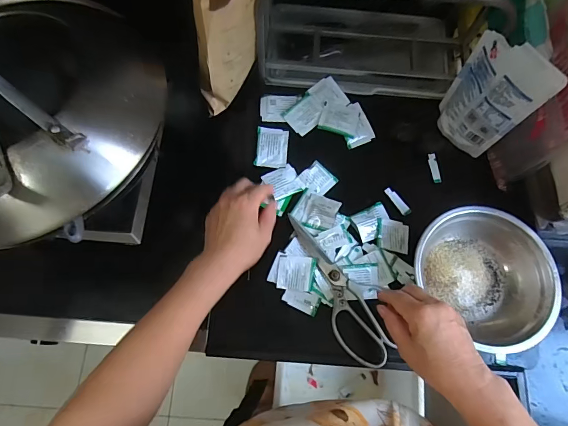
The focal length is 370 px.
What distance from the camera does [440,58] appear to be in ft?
2.043

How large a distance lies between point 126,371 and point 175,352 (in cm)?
4.9

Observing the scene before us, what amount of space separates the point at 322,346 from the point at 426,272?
0.189m

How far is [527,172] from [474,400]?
0.323 meters

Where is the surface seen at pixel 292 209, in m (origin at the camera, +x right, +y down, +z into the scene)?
(0.013, -0.005, 0.541)

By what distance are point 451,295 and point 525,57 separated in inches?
12.01

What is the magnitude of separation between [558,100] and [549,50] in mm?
68

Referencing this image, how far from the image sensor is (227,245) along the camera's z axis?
417 millimetres

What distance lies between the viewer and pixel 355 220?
0.528 meters

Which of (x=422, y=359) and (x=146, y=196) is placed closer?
(x=422, y=359)

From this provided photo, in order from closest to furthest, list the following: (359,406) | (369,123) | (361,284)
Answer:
1. (359,406)
2. (361,284)
3. (369,123)

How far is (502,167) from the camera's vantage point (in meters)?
0.553

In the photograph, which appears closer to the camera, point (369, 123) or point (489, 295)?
point (489, 295)

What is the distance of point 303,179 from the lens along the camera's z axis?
1.808 ft

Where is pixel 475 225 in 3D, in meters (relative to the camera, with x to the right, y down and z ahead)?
(0.274, 0.018, 0.524)

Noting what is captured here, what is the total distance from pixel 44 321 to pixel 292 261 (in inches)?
14.53

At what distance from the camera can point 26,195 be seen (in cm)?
33.6

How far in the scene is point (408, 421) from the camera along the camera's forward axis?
358mm

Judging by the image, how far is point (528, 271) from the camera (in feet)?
1.599

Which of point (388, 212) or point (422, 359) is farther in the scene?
point (388, 212)

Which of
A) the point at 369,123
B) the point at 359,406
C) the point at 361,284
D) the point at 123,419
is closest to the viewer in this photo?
the point at 123,419

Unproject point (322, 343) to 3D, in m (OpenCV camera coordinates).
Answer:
(0.058, 0.197, 0.553)

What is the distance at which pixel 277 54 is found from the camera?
0.611 meters
